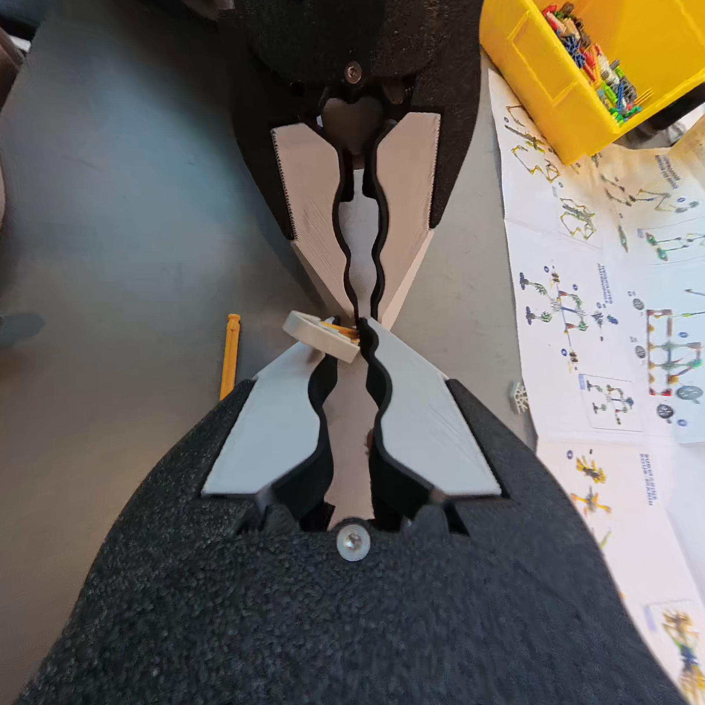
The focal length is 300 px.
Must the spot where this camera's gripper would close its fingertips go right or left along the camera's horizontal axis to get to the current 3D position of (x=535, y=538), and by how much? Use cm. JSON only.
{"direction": "right", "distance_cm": 3.5}

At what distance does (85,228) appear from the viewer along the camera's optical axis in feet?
0.468

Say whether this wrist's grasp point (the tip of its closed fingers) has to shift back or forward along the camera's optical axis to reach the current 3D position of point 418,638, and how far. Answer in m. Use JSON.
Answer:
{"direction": "back", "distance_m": 0.111}

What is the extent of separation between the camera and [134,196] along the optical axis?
154mm

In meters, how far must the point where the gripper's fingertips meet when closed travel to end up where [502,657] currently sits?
0.127

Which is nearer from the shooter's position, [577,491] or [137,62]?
[137,62]

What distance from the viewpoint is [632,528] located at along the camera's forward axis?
0.746ft

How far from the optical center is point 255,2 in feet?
0.305

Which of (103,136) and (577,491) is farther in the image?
(577,491)

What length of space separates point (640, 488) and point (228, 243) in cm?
35.9

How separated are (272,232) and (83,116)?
0.108 metres

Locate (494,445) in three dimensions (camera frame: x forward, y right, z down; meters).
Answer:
(0.074, 0.036, 0.023)

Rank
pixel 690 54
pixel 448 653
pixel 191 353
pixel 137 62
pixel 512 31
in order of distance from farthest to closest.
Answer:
pixel 690 54 → pixel 512 31 → pixel 137 62 → pixel 191 353 → pixel 448 653

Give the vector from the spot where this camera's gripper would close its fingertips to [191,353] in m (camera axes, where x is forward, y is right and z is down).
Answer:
(-0.006, -0.080, 0.015)

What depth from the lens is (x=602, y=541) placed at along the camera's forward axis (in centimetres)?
21.4

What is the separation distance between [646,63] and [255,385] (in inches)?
26.42

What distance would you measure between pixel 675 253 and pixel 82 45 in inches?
21.30

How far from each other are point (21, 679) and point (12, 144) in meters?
0.219

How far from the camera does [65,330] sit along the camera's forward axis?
13.1 centimetres

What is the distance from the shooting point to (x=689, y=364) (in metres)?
0.288

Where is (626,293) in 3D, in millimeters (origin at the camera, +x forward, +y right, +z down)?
(311, 289, -62)

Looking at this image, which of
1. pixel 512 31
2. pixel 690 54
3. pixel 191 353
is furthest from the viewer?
pixel 690 54

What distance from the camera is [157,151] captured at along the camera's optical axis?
0.538 ft

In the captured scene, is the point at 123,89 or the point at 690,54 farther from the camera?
the point at 690,54

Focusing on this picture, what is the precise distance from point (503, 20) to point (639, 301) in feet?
1.024

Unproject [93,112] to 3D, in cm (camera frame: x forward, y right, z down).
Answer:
(15.6, -13.7, -12.6)

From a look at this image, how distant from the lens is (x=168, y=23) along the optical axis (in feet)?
0.608
